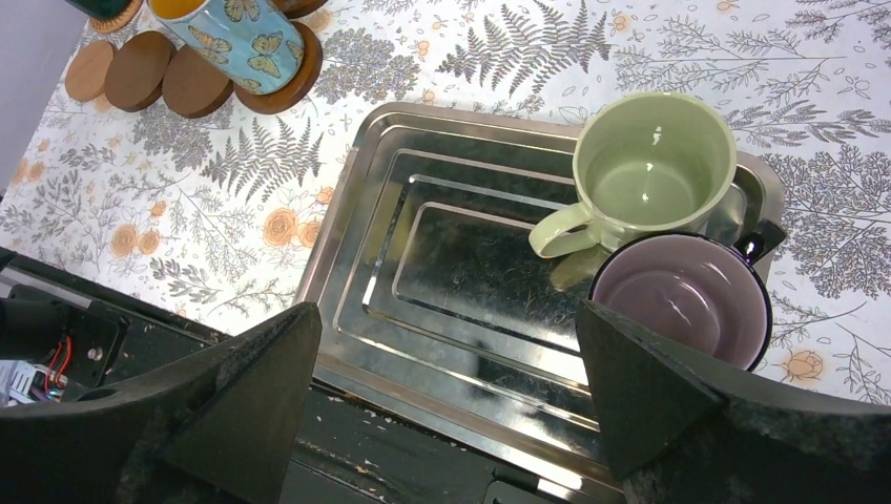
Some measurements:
Prompt: Starting at the middle of the photo, does the path to the mauve ceramic mug head towards or away from the left border?
Response: away from

Prompt: I want to add a text label beside the mauve ceramic mug on its side away from the gripper. Should it go to the left or right of the mauve ceramic mug?
Response: right

